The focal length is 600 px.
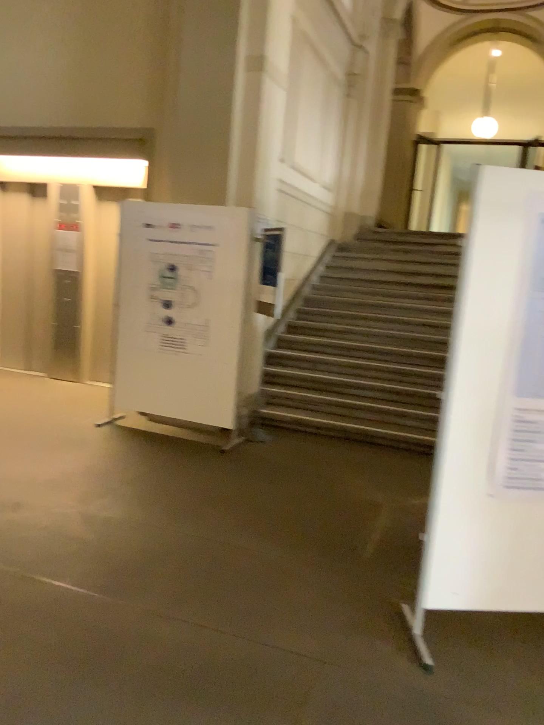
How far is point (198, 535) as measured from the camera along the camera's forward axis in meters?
3.29

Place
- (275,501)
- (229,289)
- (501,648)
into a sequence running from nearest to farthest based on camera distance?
(501,648) → (275,501) → (229,289)

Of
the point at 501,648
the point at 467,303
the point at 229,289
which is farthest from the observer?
the point at 229,289

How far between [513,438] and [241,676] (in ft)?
4.58

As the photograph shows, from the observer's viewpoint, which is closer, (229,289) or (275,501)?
(275,501)

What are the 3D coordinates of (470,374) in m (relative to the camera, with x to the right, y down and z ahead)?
(0.78, 0.05, 2.38)

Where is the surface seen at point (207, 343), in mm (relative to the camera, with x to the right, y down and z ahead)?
(-546, -146, 4941)

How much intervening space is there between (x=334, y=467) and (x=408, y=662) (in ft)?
7.56

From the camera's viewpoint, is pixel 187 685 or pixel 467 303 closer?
pixel 187 685

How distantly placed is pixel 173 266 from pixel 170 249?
5.5 inches

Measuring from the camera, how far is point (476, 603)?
100 inches

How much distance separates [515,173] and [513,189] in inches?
2.6

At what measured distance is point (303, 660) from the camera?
2.33 meters

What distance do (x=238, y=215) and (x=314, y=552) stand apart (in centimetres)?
269

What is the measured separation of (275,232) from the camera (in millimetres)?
4926

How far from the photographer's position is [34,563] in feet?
9.36

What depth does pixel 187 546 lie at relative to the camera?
10.3ft

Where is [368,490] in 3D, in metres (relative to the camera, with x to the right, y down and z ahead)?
(0.67, 0.91, 4.22)

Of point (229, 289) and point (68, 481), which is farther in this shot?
point (229, 289)

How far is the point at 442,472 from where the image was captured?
243 centimetres

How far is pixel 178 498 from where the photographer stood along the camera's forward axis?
376 centimetres

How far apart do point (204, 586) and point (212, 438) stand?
221 cm

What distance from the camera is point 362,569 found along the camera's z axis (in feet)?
10.1
